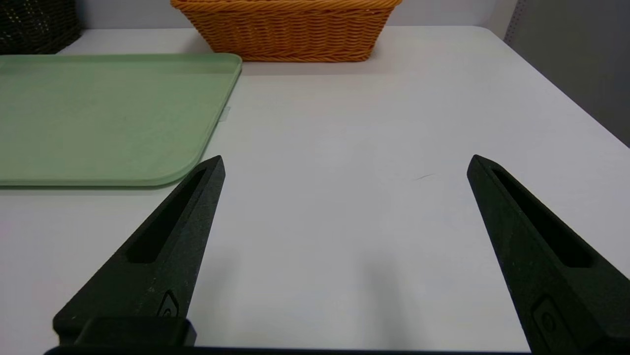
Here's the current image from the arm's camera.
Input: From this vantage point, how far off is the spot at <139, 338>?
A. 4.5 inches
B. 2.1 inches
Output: B. 2.1 inches
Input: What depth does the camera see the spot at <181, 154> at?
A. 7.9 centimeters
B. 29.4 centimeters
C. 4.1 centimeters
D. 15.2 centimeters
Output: B. 29.4 centimeters
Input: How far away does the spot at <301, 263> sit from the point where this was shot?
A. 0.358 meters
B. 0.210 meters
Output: B. 0.210 meters
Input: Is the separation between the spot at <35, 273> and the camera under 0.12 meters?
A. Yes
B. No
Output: B. No
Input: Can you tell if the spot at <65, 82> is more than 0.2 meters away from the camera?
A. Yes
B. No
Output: A. Yes
